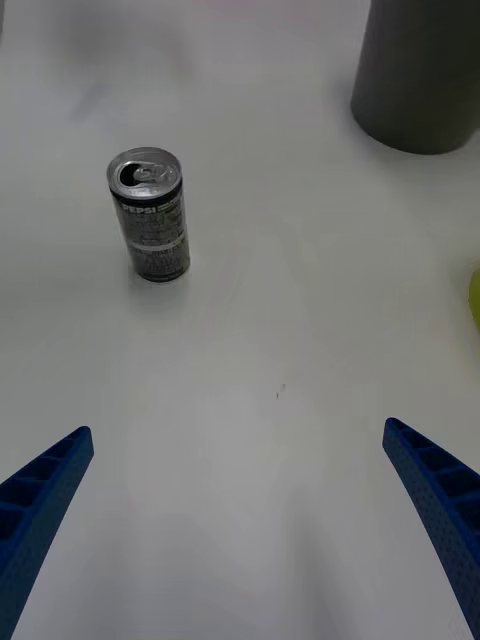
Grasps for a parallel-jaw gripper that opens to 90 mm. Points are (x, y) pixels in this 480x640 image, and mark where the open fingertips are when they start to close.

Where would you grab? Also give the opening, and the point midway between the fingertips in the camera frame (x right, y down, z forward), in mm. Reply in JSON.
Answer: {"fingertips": [[99, 207], [196, 196]], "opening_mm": 72, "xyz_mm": [-65, -90, 293]}

